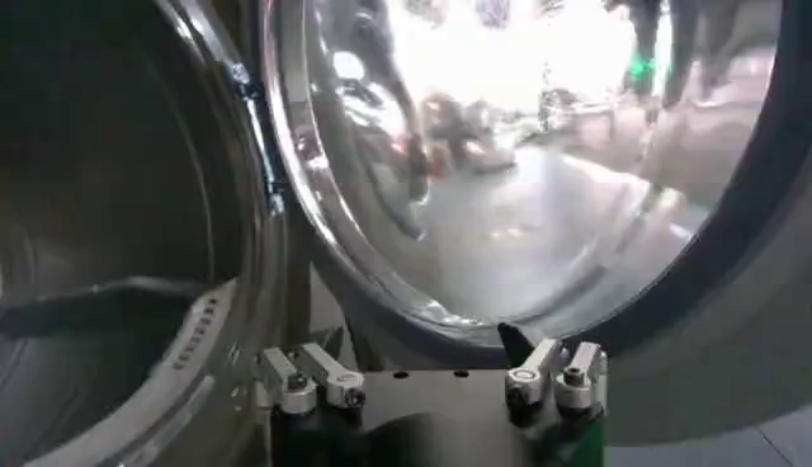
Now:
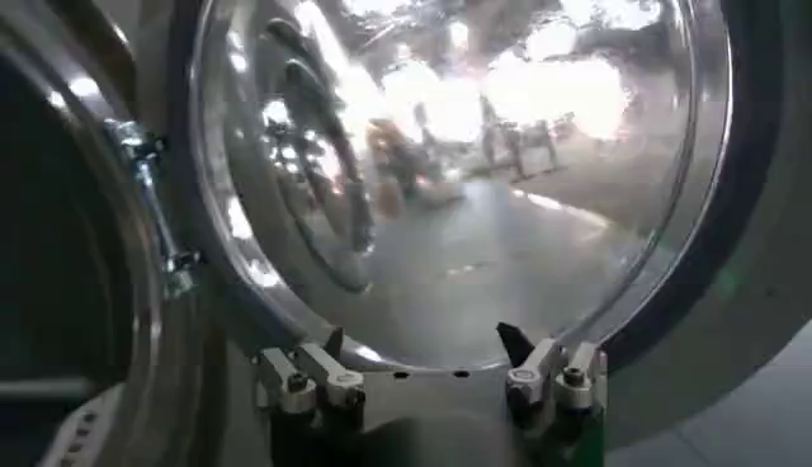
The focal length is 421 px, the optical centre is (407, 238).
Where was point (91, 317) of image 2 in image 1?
[195, 234]
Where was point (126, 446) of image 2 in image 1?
[242, 322]
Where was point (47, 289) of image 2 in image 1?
[160, 209]
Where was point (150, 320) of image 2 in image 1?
[254, 228]
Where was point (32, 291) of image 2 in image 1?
[148, 210]
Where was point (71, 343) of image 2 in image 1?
[179, 255]
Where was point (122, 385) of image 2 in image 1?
[236, 278]
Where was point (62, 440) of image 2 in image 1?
[195, 315]
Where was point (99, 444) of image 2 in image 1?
[223, 318]
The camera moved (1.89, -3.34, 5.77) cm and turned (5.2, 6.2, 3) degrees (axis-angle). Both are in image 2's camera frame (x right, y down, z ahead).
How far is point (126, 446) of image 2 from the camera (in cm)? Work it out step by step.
In image 1: (242, 322)
Lens distortion: small
With the camera's turn undone = (242, 322) rotated by (-5.2, -6.2, -3) degrees = (188, 379)
Shift in y = 379 - 446 = -67 px
Pixels from centre = 379 - 238 = 141 px
Depth = (focal length * move down - pixels from centre * move ahead) / shift = (421 * (-3.34) - 141 * 5.77) / (-67) = (-1406.14 - 813.57) / (-67) = -2219.71 / (-67) = 33.1 cm
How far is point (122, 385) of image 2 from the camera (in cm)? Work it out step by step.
In image 1: (236, 278)
Lens distortion: small
With the camera's turn undone = (236, 278) rotated by (-5.2, -6.2, -3) degrees = (181, 331)
Shift in x = 181 - 122 = 59 px
Pixels from centre = 181 - 407 = -226 px
Depth = (focal length * move right - pixels from centre * move ahead) / shift = (421 * 1.89 - (-226) * 5.77) / 59 = (795.69 - (-1304.02)) / 59 = 2099.71 / 59 = 35.6 cm
